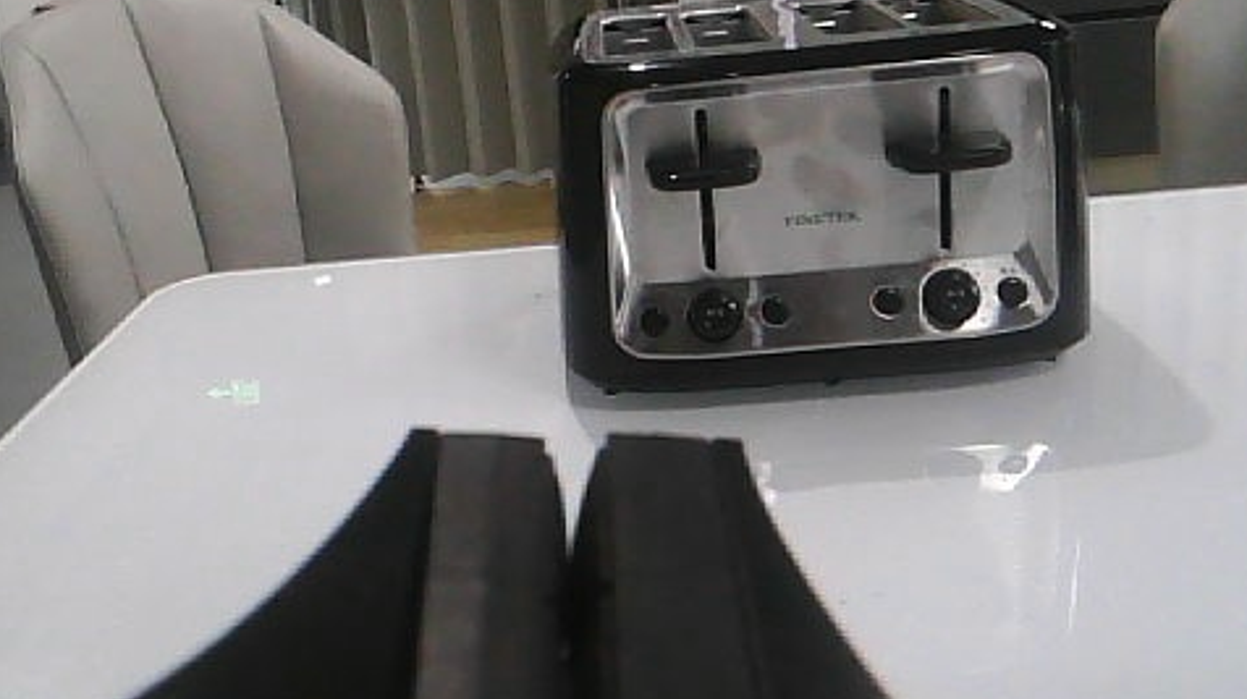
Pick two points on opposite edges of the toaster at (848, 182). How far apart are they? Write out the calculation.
Real span ≈ 24.9 cm
Endpoints: (558, 202), (1081, 167)
Span in the image = √((1081 − 558)² + (202 − 167)²) = 524 px
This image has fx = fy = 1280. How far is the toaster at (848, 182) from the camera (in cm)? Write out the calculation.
Distance = focal length × real span ÷ span in the image = 1280 × 24.9 ÷ 524 = 60.8 cm
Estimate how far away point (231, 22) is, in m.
1.62
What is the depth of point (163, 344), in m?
0.81
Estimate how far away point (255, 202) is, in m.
1.63
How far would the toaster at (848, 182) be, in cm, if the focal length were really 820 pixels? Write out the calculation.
Distance = focal length × real span ÷ span in the image = 820 × 24.9 ÷ 524 = 39.0 cm
